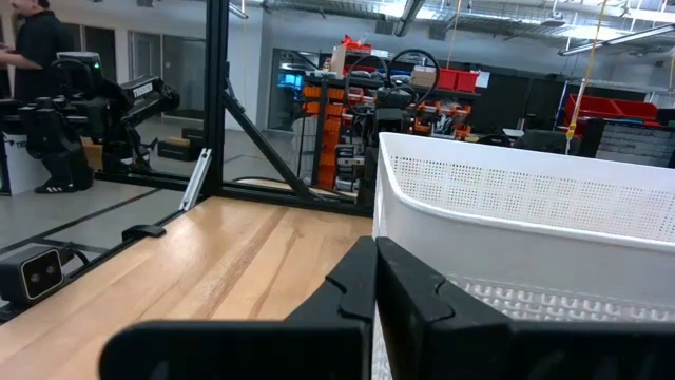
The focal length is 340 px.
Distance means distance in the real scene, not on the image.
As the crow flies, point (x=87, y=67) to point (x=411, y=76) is 196.2 cm.
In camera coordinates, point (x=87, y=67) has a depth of 70.9 cm.
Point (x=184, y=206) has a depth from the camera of 68.3 cm.
